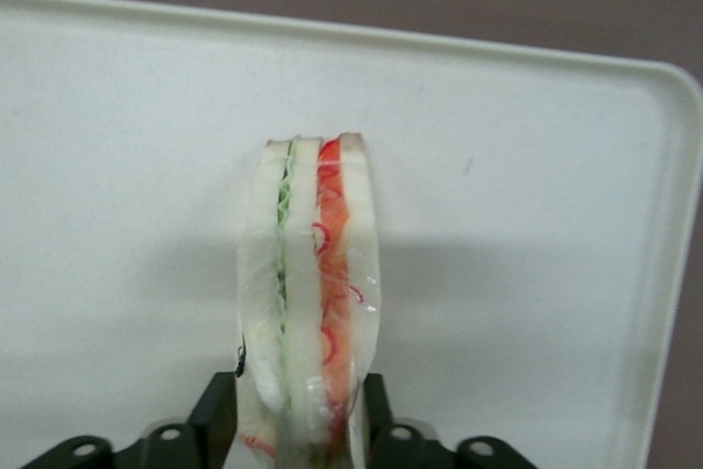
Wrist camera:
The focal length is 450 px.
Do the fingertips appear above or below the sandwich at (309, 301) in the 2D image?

In the 2D image, the fingertips are below the sandwich at (309, 301).

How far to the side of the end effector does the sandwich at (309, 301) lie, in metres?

0.004 meters right, approximately.

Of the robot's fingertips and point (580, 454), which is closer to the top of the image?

The robot's fingertips are closer to the top edge than point (580, 454).

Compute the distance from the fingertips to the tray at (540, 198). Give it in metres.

Around 0.156 meters, I'd say.

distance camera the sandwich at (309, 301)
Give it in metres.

Somewhere near 0.157 meters.

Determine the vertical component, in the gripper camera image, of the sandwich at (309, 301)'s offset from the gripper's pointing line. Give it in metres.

Looks like 0.035 meters up.

